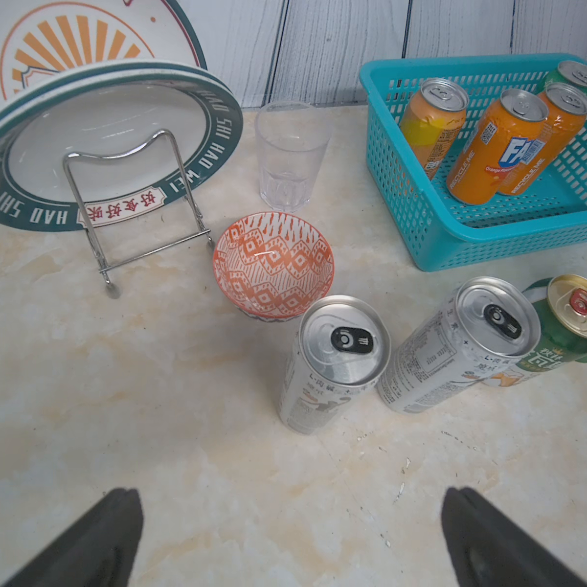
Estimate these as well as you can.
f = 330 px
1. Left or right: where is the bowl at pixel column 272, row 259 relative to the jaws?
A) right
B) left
B) left
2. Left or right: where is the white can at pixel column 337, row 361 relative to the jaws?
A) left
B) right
B) right
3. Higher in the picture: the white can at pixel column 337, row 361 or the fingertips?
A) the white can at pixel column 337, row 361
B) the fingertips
A) the white can at pixel column 337, row 361
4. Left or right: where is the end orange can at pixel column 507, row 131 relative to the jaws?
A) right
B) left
A) right
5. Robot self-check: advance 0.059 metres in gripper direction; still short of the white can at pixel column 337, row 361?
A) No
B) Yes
B) Yes
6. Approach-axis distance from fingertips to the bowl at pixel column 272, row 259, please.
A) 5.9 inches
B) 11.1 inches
B) 11.1 inches
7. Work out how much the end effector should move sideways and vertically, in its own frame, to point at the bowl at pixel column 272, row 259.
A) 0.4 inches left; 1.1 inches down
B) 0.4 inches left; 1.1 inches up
A) 0.4 inches left; 1.1 inches down
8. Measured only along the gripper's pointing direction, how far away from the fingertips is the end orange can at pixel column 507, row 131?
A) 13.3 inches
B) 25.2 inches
A) 13.3 inches
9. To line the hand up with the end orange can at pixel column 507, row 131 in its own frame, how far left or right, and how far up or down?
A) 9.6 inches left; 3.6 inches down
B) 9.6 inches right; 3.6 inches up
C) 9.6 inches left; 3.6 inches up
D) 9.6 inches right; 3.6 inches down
B) 9.6 inches right; 3.6 inches up
